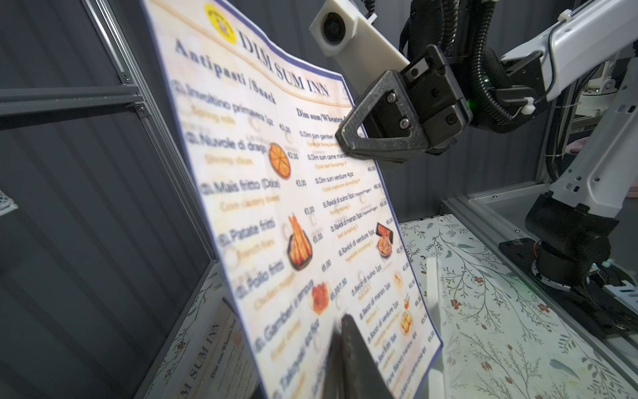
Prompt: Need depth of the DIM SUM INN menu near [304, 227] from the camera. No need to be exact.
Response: 9 centimeters

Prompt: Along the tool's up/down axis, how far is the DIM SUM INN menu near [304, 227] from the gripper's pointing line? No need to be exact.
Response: up 4 centimeters

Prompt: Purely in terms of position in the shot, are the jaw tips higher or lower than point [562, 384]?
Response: higher

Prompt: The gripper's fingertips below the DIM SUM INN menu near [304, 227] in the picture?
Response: yes

